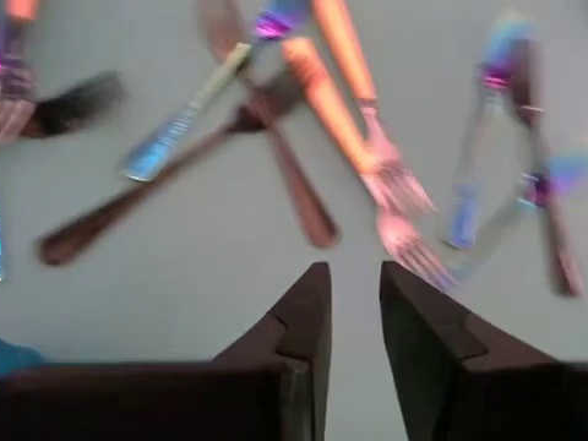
Query: Could you estimate how far the spot at pixel (179, 272) is from the camera? Use inches. Number only.
Result: 9.6
Query: Could you estimate how far the spot at pixel (474, 202) is from the camera? Use inches. Number only.
Result: 11.4
Query: Could you estimate how far the spot at pixel (388, 277) is from the camera? Use inches. Number only.
Result: 3.8
Query: Could you estimate how far the spot at pixel (436, 194) is from the camera? Use inches. Number only.
Result: 11.2
Query: Could you estimate how far the spot at pixel (114, 349) is from the camera? Use inches. Number only.
Result: 9.0
